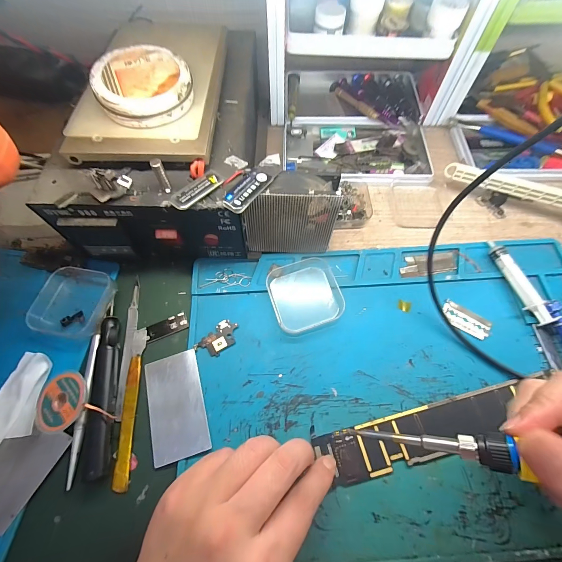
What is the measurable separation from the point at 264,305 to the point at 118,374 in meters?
0.138

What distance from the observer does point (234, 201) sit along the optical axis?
21.2cm

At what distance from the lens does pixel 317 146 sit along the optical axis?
1.212 feet

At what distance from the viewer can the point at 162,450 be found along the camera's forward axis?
0.224 metres

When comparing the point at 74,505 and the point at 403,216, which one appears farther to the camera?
the point at 403,216

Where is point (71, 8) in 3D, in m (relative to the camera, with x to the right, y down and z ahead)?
(-0.227, -0.297, 0.314)

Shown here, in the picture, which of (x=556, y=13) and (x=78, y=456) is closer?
(x=78, y=456)

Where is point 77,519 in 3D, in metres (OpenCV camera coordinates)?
(-0.145, 0.170, 0.206)

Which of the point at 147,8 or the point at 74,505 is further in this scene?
the point at 147,8

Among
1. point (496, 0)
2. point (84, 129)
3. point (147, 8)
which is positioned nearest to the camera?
point (84, 129)

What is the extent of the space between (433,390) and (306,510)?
5.54 inches

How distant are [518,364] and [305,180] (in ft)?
0.788

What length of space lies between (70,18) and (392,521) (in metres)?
0.565

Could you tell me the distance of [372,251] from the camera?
11.72 inches

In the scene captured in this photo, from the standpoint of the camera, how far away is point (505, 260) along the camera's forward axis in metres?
0.280

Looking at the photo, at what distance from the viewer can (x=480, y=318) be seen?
0.269 m

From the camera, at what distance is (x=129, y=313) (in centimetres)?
27.1

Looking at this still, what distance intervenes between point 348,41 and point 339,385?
0.366 metres

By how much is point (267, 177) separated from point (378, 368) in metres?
0.186

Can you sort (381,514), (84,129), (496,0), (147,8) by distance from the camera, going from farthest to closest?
(147,8), (496,0), (84,129), (381,514)

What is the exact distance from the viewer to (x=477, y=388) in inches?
9.54

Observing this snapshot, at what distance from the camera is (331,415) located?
234mm

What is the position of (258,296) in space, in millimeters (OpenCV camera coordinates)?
(-21, 16, 280)
